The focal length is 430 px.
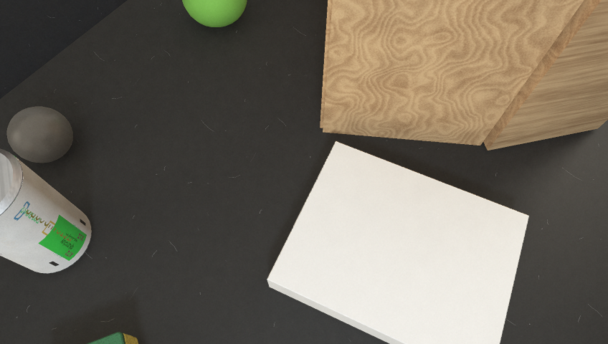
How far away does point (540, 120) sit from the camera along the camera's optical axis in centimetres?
41.7

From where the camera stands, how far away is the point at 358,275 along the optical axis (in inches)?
14.31

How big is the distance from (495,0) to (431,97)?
113 mm

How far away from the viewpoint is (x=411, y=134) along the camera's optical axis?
45.3 centimetres

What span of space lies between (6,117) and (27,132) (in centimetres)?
10.3

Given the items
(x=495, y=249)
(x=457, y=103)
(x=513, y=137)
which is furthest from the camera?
(x=513, y=137)

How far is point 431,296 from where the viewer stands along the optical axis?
35.6 centimetres

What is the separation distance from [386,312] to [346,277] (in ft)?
0.140

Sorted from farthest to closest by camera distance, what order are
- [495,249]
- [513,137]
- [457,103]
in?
[513,137] → [457,103] → [495,249]

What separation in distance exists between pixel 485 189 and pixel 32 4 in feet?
2.526

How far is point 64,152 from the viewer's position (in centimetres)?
43.4

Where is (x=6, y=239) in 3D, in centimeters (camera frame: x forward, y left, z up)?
(31.5, 22.0, -5.0)

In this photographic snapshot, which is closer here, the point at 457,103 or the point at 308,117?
the point at 457,103

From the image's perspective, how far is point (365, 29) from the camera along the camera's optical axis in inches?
13.06

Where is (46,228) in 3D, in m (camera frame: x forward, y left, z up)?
(0.341, 0.205, -0.046)

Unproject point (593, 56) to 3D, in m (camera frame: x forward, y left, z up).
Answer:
(0.336, -0.228, 0.091)

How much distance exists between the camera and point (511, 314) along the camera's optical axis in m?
0.378

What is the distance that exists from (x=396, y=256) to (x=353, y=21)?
7.80 inches

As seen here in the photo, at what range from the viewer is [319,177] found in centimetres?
40.7

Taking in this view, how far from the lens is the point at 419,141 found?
0.461 metres

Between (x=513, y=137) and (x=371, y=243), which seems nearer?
(x=371, y=243)

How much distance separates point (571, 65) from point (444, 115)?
0.112 metres

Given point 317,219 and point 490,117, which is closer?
point 317,219
